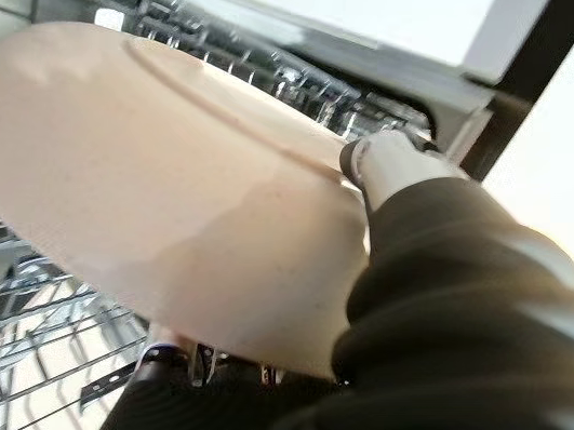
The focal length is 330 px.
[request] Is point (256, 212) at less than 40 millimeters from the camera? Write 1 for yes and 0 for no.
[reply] 0
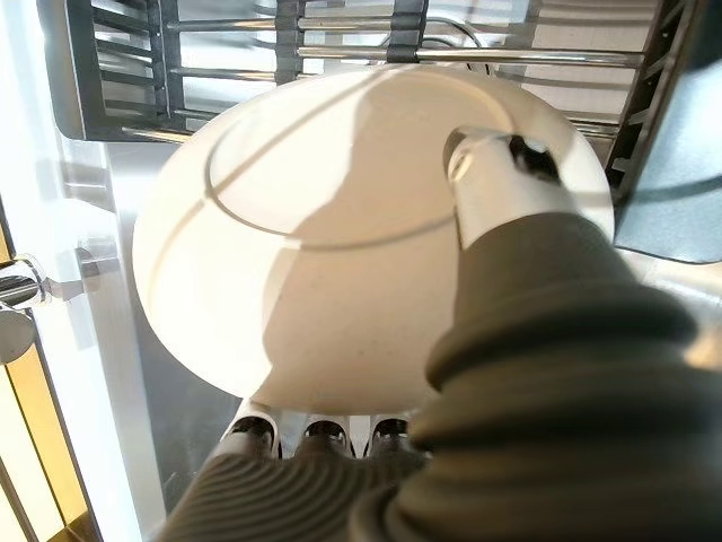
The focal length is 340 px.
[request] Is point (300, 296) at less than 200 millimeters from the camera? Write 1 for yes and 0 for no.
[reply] 1
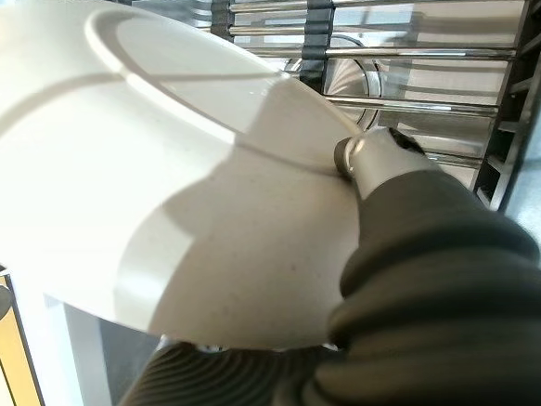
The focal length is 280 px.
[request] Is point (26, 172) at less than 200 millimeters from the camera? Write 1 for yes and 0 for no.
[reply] 1
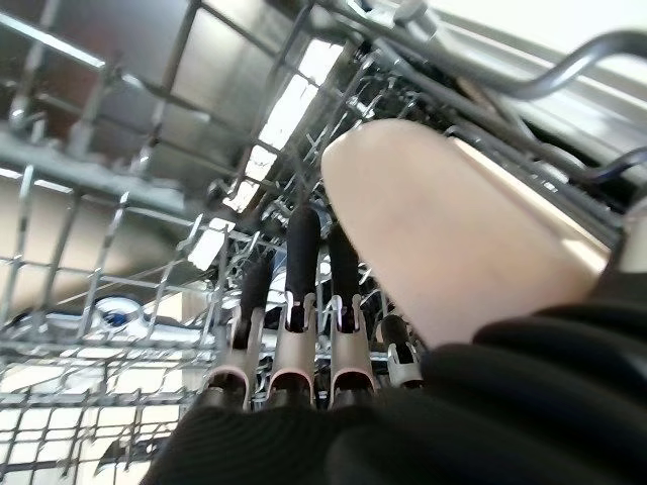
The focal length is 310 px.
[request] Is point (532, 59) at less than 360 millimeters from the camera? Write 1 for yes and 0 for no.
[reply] 1
